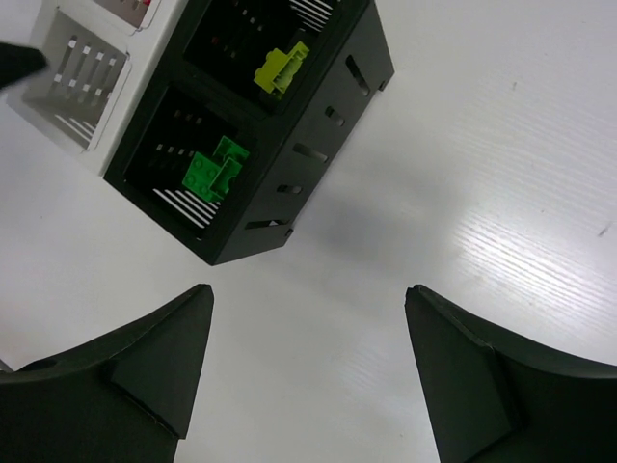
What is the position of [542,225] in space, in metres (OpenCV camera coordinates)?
(0.185, -0.009, 0.307)

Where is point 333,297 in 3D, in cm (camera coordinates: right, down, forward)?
(1.7, 5.8, 36.2)

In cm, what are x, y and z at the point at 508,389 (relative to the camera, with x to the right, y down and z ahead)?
(3.7, 2.9, 7.2)

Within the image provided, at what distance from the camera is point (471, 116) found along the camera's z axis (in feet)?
1.032

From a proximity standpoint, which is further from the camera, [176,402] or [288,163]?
[288,163]

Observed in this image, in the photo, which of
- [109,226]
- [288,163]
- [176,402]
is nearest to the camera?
[176,402]

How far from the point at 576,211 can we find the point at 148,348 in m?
0.327

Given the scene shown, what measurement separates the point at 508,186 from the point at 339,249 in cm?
15.3

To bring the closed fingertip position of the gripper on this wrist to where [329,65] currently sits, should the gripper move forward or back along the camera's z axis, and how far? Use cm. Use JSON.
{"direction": "forward", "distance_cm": 6.8}

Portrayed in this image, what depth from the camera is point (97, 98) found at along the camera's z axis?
338mm

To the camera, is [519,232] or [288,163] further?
[519,232]

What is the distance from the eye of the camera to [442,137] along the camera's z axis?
32.3 centimetres

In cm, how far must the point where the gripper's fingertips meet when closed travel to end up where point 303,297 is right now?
22.5

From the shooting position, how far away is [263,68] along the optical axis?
303 millimetres

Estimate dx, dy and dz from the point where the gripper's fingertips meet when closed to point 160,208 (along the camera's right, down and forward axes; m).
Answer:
(-0.102, -0.040, 0.107)

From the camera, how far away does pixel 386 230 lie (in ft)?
1.124

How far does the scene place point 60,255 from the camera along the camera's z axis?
0.456 m

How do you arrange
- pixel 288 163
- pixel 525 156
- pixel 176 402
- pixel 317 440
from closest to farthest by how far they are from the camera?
pixel 176 402
pixel 288 163
pixel 525 156
pixel 317 440

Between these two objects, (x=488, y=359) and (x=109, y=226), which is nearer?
(x=488, y=359)

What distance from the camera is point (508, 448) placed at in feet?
0.240

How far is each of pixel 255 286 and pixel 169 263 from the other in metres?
0.105

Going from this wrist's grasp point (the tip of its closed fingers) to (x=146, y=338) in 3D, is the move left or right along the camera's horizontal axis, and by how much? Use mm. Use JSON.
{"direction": "left", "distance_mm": 38}

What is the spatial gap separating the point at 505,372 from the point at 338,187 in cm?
28.8

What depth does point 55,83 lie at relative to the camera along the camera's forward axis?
0.974ft

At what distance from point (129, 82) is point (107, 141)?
44 millimetres

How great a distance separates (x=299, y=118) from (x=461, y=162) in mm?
164

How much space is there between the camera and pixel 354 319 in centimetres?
35.8
